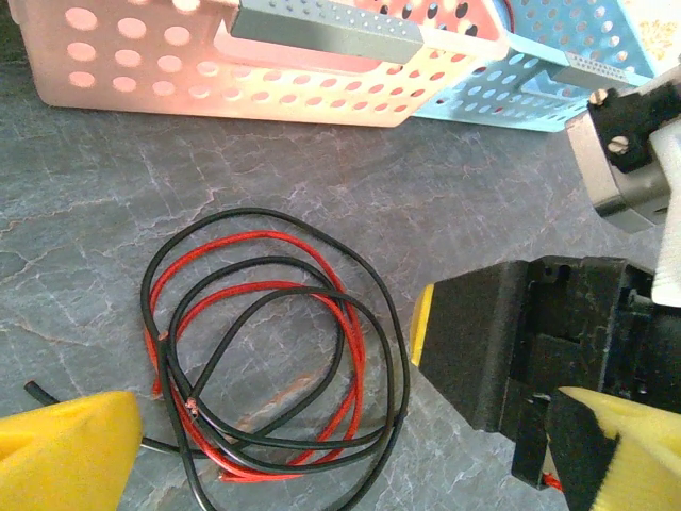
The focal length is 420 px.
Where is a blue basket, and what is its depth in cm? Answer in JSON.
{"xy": [533, 85], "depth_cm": 26.7}
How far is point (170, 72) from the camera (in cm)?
16.5
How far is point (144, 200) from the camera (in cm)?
17.8
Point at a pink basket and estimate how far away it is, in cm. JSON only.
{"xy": [133, 55], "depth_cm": 15.2}
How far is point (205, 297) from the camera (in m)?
0.18
